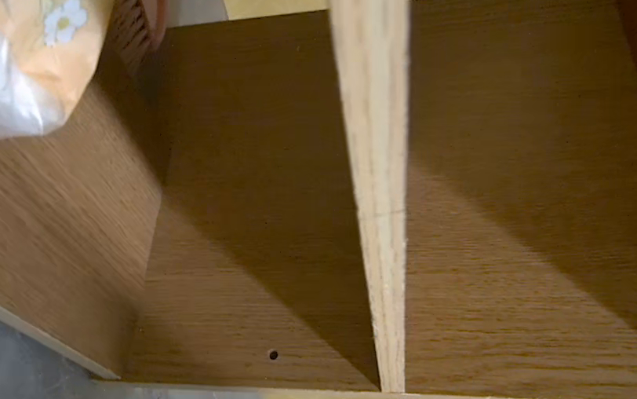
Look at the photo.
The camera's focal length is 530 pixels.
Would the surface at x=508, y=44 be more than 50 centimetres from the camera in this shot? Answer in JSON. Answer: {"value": false}
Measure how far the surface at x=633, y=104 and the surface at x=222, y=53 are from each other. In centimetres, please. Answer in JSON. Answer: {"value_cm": 26.3}
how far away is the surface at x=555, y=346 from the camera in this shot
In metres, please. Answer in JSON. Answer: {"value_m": 0.261}
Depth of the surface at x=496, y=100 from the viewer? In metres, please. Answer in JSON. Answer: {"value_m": 0.338}
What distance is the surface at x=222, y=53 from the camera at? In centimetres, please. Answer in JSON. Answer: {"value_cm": 38.6}
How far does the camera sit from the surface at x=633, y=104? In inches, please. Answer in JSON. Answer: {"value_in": 12.7}
